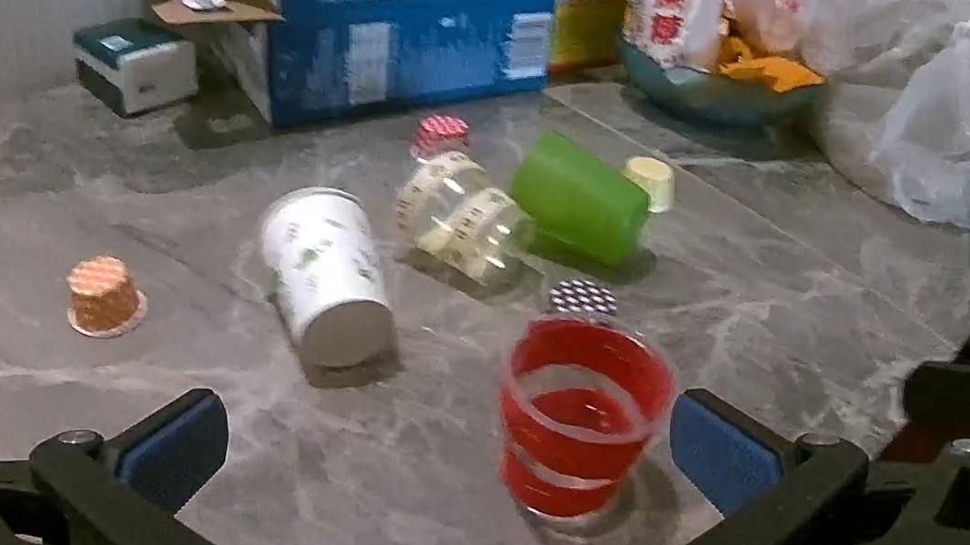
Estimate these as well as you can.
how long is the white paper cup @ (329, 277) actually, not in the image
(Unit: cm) 11.2 centimetres
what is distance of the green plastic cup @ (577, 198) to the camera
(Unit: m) 0.436 metres
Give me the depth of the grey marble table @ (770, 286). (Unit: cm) 45.5 centimetres
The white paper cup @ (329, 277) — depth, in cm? 34.4 centimetres
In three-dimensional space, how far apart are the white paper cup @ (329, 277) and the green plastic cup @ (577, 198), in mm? 177 millimetres
